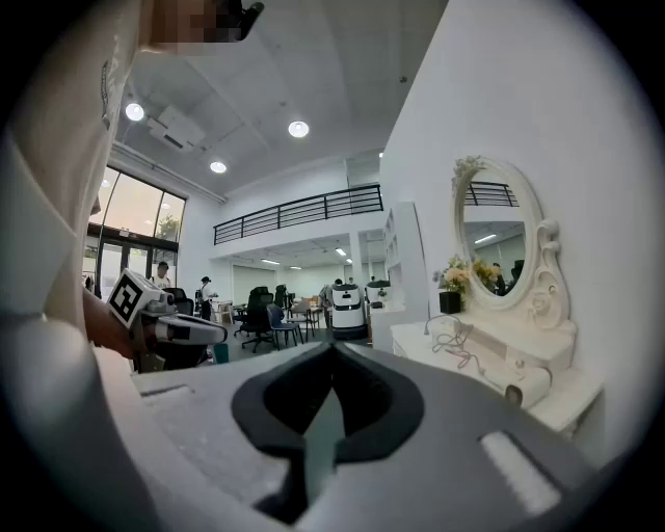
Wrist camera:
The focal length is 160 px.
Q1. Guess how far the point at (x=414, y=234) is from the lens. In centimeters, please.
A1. 162 centimeters from the camera.

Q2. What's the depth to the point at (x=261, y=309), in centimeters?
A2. Approximately 301 centimeters.

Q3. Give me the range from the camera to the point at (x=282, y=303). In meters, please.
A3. 3.59 meters.

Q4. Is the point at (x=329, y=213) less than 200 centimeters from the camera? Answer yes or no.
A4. no

